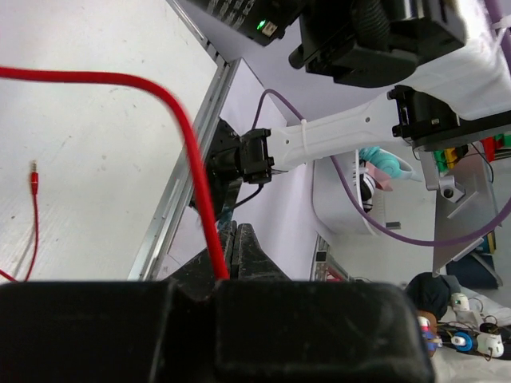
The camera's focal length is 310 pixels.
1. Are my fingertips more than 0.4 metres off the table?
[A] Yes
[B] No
B
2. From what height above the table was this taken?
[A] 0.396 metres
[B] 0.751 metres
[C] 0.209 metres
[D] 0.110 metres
A
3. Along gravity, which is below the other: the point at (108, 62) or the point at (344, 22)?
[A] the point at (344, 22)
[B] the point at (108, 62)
B
